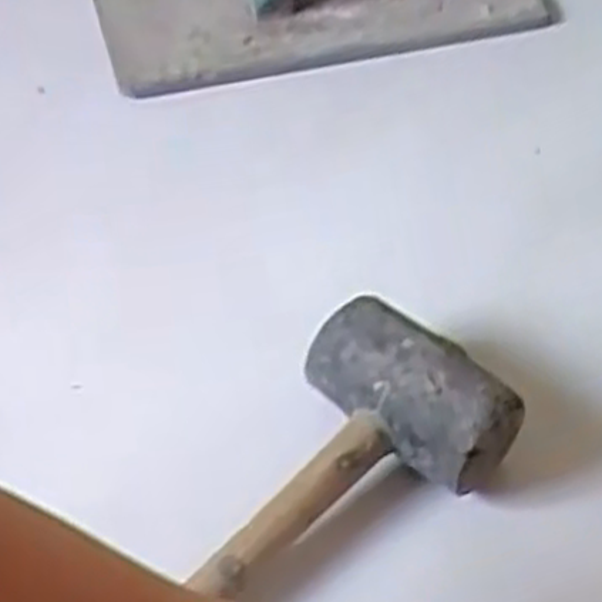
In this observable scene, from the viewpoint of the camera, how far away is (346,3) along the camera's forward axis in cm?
85.4

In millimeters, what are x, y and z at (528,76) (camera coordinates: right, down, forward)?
(169, -166, 819)

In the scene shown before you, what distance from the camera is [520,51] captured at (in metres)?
0.844

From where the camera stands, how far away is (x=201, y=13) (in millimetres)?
849

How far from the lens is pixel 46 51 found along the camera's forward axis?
32.08 inches

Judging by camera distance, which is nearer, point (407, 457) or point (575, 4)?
point (407, 457)

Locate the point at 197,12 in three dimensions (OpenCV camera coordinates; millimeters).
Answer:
(-78, -217, 851)

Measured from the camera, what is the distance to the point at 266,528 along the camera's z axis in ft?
1.810

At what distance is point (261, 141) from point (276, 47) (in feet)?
0.301

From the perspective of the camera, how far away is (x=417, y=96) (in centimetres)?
79.8

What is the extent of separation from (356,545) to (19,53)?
0.469 meters

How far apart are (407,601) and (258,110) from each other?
1.288ft

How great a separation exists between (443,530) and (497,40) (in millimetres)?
430

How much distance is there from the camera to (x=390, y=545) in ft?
1.868

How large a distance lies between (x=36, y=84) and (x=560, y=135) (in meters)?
0.378

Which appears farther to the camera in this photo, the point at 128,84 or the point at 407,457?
the point at 128,84

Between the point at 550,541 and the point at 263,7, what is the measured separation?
478mm

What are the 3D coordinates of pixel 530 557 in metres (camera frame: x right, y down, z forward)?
(0.123, 0.137, 0.573)

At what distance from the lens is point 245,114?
0.796 meters

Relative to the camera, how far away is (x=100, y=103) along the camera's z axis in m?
0.804

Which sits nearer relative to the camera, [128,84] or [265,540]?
[265,540]
